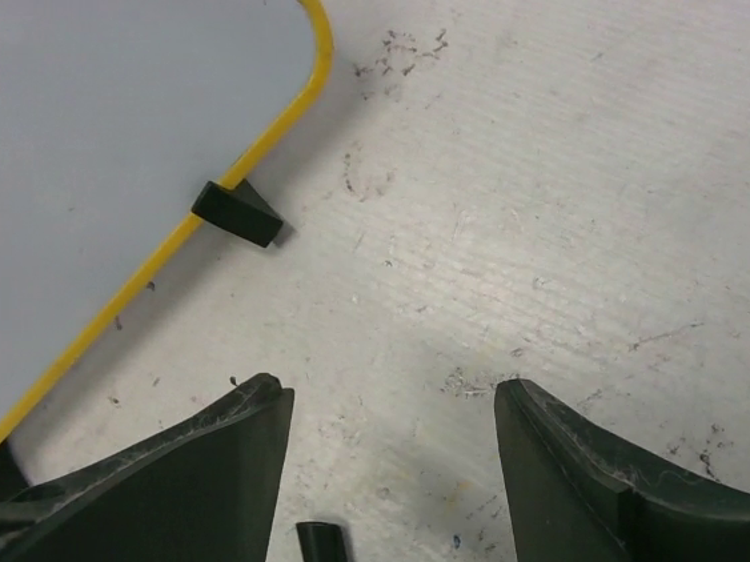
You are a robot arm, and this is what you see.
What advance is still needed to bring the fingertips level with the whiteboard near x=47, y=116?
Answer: Around 78 millimeters.
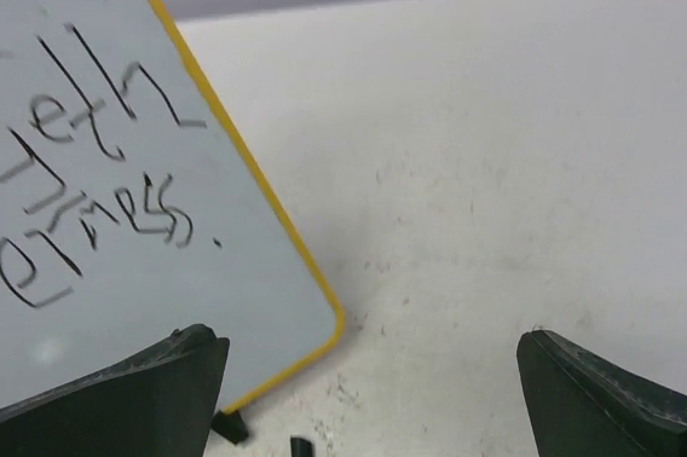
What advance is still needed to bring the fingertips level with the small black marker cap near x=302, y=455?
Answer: Around 51 millimeters.
